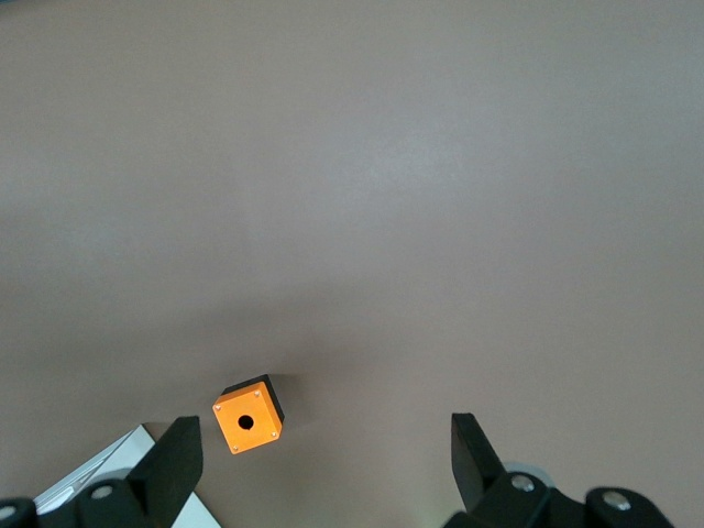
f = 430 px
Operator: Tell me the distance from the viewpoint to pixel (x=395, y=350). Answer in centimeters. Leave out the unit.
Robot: 65.0
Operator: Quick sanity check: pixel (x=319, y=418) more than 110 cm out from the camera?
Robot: No.
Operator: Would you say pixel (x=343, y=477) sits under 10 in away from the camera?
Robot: No.
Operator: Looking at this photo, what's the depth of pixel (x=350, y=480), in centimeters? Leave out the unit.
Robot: 67.4
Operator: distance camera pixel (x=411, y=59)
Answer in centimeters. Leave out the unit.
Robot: 60.0
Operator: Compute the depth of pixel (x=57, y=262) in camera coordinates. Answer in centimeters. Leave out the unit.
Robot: 62.4
